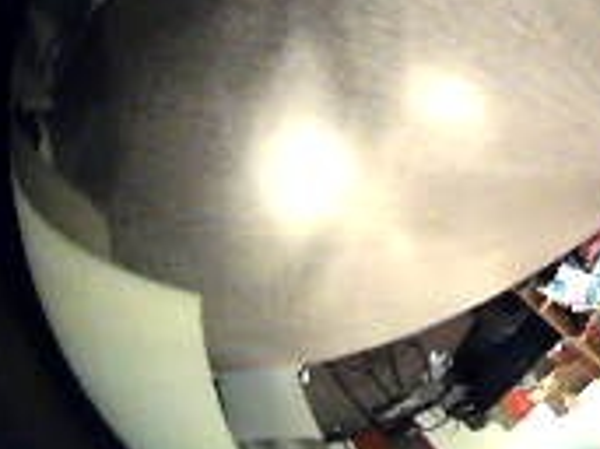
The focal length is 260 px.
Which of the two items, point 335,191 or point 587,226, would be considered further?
point 587,226

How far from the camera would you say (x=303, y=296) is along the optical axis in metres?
0.169

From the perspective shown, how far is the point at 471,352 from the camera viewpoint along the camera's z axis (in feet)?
7.370

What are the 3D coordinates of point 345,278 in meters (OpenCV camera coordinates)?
(0.024, 0.031, 0.164)

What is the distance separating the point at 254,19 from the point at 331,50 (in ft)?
0.096

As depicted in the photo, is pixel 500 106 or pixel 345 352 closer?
pixel 500 106

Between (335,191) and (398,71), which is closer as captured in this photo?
(398,71)

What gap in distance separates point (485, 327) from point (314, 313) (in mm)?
2062

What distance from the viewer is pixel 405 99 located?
0.321ft

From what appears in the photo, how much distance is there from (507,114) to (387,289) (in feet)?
0.449

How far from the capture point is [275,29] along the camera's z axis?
8.2cm

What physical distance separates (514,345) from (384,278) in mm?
2519

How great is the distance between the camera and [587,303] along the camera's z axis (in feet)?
2.544

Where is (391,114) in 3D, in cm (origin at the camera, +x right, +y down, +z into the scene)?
(3.5, -4.5, 10.2)

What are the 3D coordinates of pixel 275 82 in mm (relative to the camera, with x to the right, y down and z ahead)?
(-13, -47, 94)

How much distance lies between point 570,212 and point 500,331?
1.896 m

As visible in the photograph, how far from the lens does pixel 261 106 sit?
3.91 inches

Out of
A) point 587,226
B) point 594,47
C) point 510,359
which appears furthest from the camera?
point 510,359

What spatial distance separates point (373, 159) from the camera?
116 millimetres

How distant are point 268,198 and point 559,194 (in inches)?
9.35

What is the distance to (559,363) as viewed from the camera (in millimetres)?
1445

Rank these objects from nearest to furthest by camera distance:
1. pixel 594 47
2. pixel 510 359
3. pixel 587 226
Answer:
pixel 594 47 < pixel 587 226 < pixel 510 359

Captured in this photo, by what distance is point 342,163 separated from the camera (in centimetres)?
11.6
